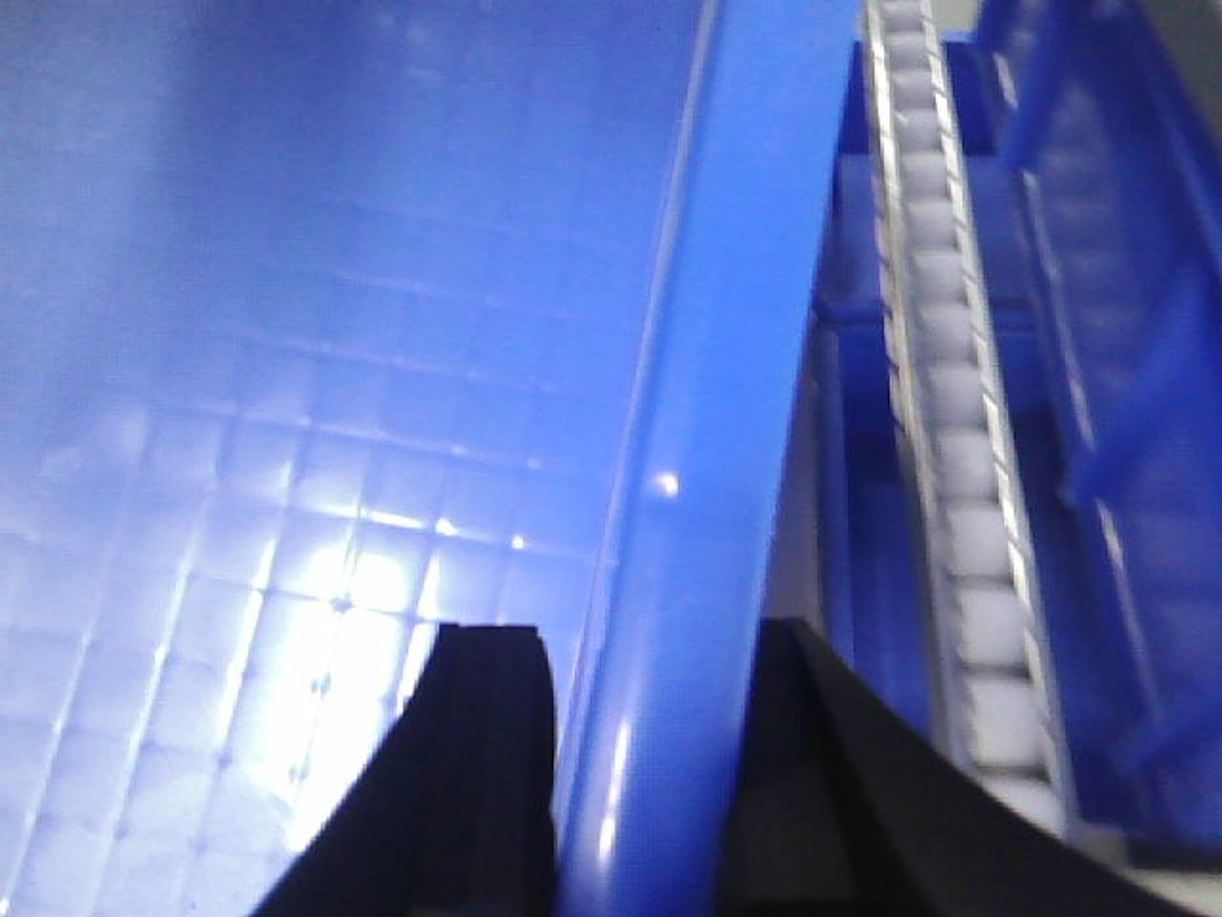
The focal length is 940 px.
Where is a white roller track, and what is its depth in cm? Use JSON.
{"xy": [999, 721], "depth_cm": 34.5}
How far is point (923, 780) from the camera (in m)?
0.079
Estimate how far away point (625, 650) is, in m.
0.103
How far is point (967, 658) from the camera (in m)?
0.359
